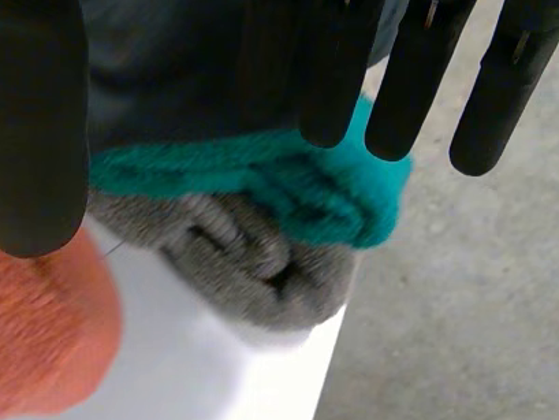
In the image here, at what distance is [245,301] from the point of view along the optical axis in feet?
0.84

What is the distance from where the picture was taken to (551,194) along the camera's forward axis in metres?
0.64

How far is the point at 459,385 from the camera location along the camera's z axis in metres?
0.77

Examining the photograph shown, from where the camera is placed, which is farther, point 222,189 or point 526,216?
point 526,216

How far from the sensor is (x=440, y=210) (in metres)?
0.69

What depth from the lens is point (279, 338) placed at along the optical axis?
11.41 inches

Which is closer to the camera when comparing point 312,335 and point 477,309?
point 312,335

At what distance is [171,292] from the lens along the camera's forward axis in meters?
0.25

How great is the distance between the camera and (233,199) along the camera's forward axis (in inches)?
10.16

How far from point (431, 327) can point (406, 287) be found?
0.07 m

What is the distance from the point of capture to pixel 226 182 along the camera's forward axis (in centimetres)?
24.6

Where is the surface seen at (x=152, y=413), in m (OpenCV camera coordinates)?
(-0.049, 0.079, 0.205)

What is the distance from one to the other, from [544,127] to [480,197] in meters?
0.11

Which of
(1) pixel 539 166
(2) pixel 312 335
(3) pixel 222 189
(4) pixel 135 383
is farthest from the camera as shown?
(1) pixel 539 166

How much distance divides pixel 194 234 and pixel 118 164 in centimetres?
5.2

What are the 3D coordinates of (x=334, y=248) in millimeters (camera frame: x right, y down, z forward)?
(26, 18, 258)

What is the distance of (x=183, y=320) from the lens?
24.7cm

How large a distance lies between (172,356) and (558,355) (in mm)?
655

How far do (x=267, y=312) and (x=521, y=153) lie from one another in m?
0.49

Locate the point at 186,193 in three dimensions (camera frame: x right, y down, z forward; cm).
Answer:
(-4.3, -0.7, 24.7)

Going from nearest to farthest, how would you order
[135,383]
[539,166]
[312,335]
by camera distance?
[135,383] < [312,335] < [539,166]

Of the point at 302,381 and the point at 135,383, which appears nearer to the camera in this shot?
the point at 135,383
